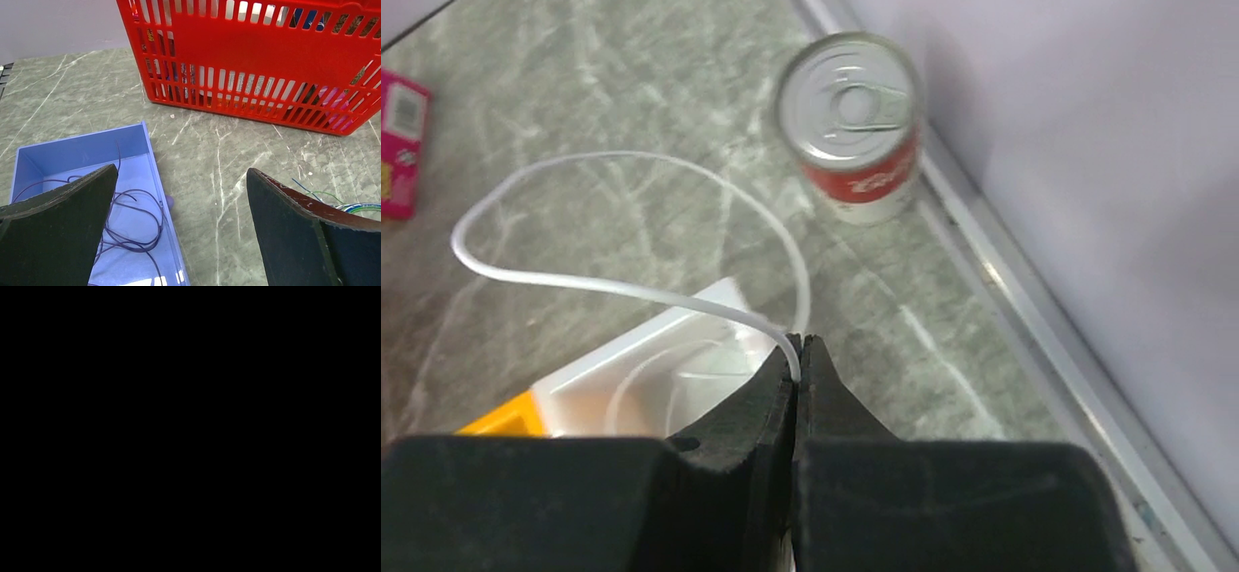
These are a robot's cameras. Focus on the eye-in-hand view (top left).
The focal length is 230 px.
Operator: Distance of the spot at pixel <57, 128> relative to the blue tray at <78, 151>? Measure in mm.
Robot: It comes to 121 mm.
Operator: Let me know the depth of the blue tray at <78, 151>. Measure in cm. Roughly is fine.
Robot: It's about 33 cm away.
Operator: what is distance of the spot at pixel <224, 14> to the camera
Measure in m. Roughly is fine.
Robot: 0.28 m.
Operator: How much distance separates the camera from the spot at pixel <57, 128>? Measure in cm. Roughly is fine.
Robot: Somewhere near 42 cm.
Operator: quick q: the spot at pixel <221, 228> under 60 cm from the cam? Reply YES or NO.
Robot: YES
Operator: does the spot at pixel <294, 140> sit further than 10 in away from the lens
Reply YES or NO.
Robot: YES
